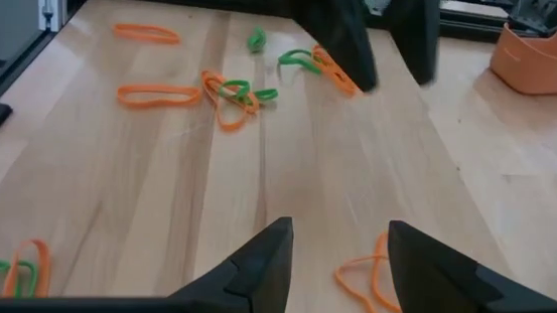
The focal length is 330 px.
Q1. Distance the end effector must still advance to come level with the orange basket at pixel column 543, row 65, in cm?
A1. 34.0 centimeters

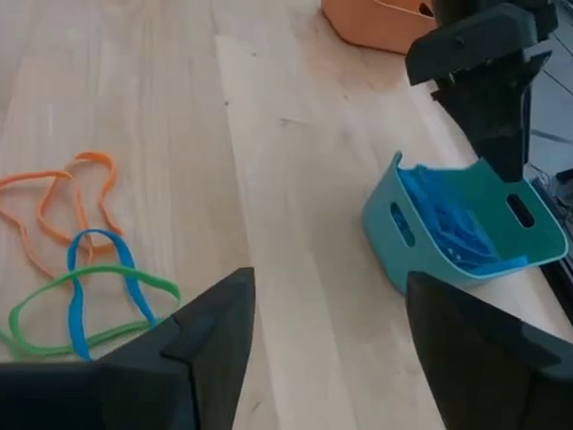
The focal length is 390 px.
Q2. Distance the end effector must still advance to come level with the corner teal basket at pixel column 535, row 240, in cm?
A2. 19.8 centimeters

